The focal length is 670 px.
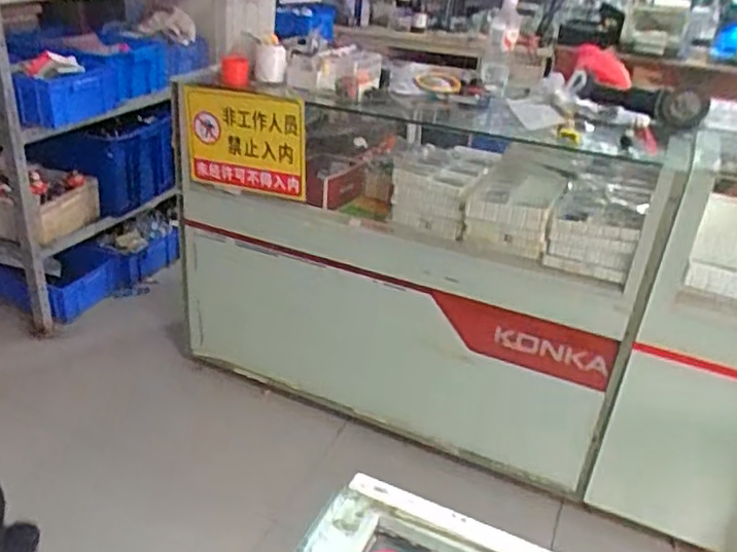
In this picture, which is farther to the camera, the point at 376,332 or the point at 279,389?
the point at 279,389

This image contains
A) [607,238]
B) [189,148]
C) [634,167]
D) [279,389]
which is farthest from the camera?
[279,389]

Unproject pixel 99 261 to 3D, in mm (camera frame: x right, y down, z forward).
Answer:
(-942, -50, 2271)

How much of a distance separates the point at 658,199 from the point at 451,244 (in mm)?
410

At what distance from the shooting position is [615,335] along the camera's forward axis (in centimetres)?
142.3

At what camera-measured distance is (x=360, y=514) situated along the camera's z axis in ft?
1.56

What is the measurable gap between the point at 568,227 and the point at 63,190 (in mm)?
1529

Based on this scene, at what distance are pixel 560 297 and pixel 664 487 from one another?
489 mm

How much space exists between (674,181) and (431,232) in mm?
493

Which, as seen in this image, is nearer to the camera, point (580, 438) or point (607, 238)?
point (607, 238)

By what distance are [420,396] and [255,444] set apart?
1.803 ft

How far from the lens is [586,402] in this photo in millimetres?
1521

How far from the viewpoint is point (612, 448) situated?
1.54 metres

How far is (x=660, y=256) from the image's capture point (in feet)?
4.39

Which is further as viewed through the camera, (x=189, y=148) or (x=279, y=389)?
(x=279, y=389)

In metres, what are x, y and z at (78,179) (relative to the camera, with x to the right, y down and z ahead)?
(-0.922, -0.308, 2.061)

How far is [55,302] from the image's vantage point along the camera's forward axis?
2.05 metres

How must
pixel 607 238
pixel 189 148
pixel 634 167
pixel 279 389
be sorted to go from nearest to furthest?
pixel 607 238
pixel 634 167
pixel 189 148
pixel 279 389

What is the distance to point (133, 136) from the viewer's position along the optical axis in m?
2.15

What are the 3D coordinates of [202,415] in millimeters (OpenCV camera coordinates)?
(-506, 427, 1999)

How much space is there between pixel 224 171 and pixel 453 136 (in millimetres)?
558

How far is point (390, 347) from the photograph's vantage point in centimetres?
168.2

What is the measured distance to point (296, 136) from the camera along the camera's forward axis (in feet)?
4.99
